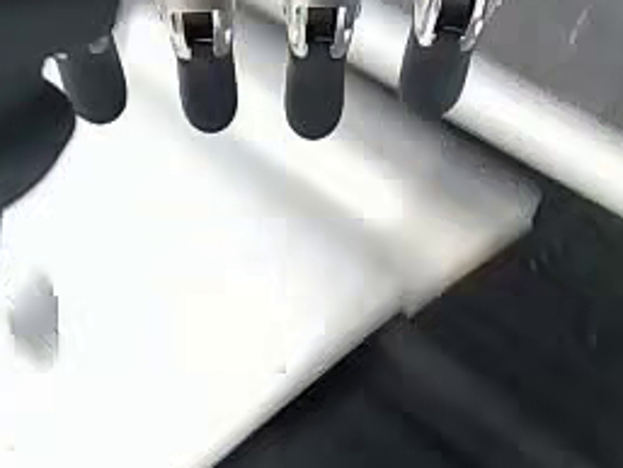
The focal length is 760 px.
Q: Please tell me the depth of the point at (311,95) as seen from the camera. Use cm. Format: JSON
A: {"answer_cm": 16.8}
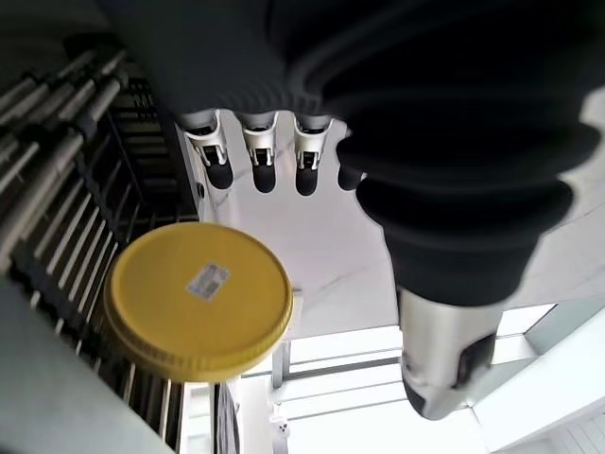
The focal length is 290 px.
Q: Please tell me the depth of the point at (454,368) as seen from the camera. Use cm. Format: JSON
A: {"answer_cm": 7.4}
